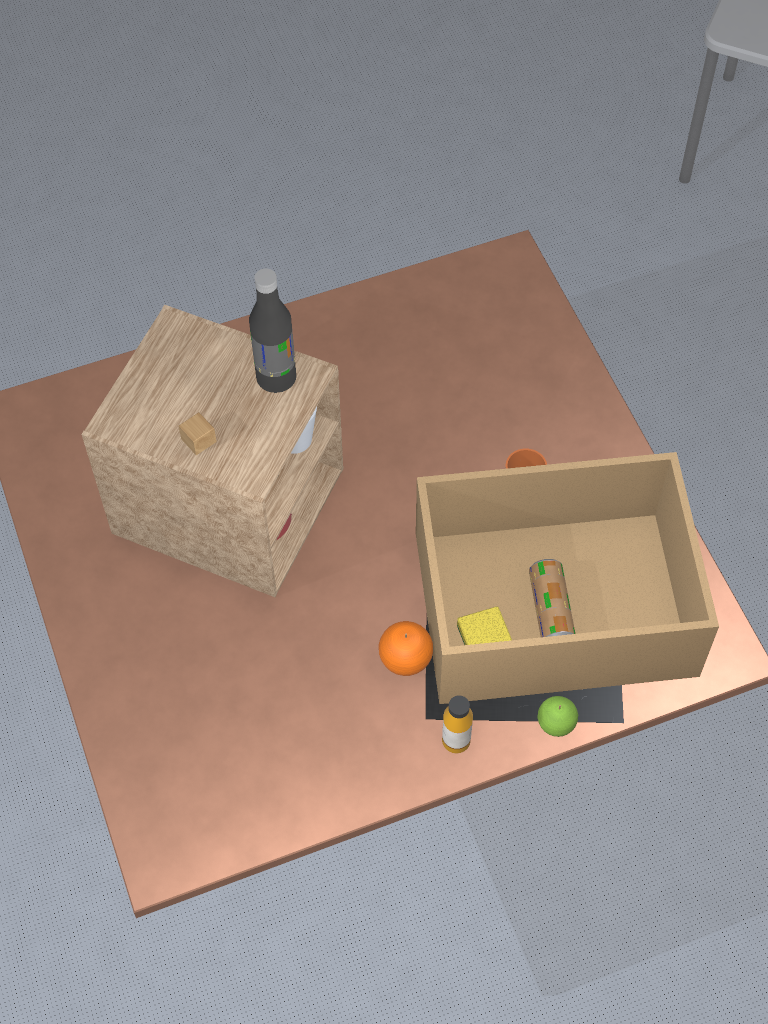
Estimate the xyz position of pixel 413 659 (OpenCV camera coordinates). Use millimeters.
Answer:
(44, 220, 2384)

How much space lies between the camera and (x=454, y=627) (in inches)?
97.57

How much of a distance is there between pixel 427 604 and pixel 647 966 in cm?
96.7

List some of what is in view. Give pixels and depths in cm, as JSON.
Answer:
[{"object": "bottle", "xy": [271, 336], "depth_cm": 224.5}, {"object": "cube", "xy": [197, 433], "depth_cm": 228.2}]

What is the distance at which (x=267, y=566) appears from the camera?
2430 mm

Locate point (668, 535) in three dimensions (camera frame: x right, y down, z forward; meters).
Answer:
(0.445, 0.037, 2.500)

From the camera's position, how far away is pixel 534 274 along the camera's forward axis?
9.322 ft

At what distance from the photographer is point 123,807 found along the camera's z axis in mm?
2336

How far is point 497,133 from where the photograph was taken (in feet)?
13.294

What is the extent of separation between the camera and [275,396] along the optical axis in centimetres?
235.9

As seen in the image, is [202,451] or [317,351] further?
[317,351]

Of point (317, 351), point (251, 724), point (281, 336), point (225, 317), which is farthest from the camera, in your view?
point (225, 317)

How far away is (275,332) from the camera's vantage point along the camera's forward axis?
2241 millimetres

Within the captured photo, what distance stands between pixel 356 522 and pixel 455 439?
0.750 ft

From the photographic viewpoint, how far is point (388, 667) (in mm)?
2405

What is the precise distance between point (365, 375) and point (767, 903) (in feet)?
4.176

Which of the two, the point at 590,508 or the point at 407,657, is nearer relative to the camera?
the point at 407,657

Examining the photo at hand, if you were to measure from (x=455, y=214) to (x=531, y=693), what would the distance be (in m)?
1.802
